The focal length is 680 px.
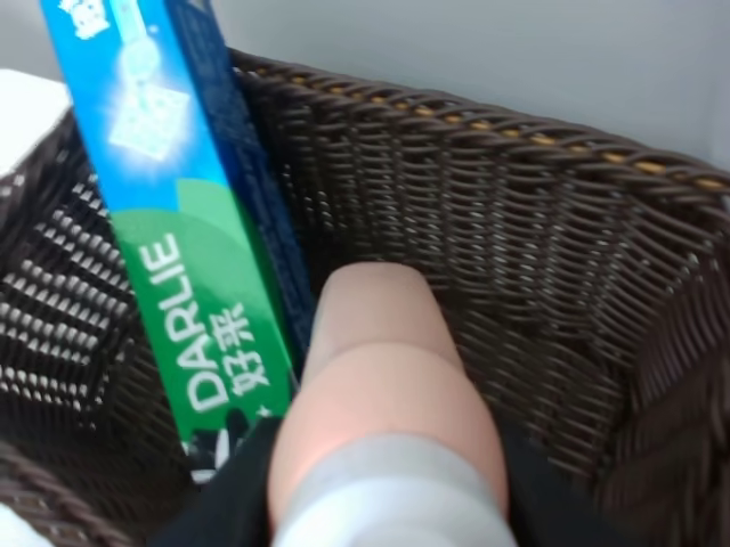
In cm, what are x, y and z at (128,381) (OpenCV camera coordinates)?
(-11.9, 5.2, 34.9)

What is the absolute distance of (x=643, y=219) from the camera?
0.739ft

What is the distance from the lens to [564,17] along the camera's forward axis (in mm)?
256

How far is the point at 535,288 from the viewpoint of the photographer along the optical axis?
28.0 cm

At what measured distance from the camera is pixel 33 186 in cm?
30.6

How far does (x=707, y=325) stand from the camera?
8.18 inches

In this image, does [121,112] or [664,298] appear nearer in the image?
[664,298]

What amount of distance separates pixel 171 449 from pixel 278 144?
0.151 meters

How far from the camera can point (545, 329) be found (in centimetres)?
29.0

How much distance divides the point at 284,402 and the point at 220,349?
1.25 inches

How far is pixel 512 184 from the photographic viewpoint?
250mm

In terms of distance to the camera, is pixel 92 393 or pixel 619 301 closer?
pixel 619 301

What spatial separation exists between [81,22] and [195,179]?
0.080m

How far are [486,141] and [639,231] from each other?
0.060 metres

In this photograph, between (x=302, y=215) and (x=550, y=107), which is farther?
(x=302, y=215)

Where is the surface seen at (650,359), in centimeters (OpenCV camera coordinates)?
(10.4, 3.0, 25.1)

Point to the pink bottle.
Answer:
(382, 389)

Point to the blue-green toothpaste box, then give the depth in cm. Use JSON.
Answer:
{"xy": [184, 228], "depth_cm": 26.1}

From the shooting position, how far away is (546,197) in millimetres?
246
